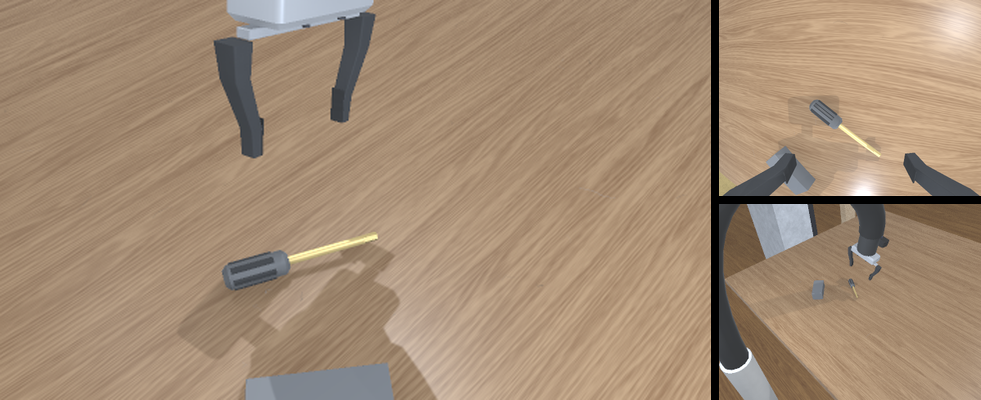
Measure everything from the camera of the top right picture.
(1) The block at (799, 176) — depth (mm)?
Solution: ~212 millimetres
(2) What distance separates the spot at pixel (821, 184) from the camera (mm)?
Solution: ~232 millimetres
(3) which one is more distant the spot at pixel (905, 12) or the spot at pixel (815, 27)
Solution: the spot at pixel (815, 27)
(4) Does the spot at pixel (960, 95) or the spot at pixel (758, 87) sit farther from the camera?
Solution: the spot at pixel (758, 87)
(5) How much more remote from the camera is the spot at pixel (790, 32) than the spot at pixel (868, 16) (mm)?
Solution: ~29 millimetres
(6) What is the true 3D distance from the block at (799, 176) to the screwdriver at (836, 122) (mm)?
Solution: ~118 millimetres
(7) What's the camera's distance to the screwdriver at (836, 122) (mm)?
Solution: ~178 millimetres
